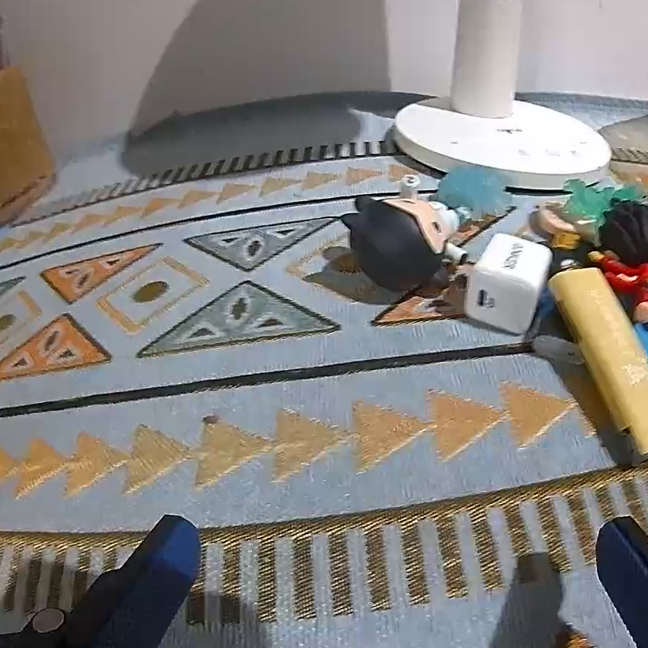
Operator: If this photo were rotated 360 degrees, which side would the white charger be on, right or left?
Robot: right
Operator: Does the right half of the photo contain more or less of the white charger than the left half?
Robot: more
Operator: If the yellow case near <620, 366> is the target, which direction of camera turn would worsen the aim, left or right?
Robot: left
